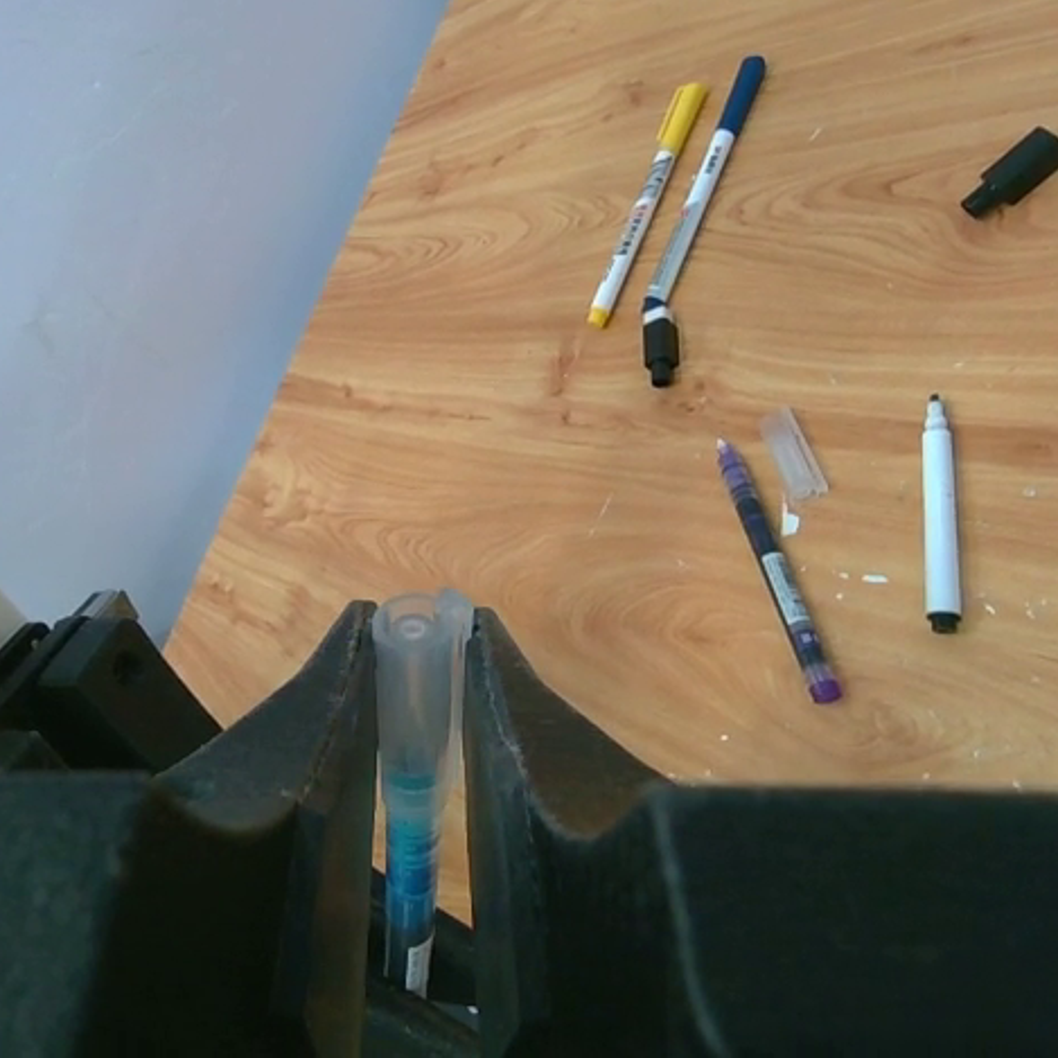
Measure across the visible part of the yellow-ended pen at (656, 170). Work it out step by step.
Actual size ~ 13.9 cm
Edge pixels: (591, 321), (694, 85)
Size in pixels = sqrt((694 - 591)**2 + (321 - 85)**2) = 257 px
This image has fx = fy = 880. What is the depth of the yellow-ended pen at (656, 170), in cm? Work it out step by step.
Distance from the camera = focal length * actual size / size in pixels = 880 * 13.9 / 257 = 47.6 cm
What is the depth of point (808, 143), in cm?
40.2
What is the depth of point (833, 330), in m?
0.356
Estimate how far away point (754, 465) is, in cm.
36.1
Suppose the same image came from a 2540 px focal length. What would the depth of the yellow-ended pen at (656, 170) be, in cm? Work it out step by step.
Distance from the camera = focal length * actual size / size in pixels = 2540 * 13.9 / 257 = 137.4 cm
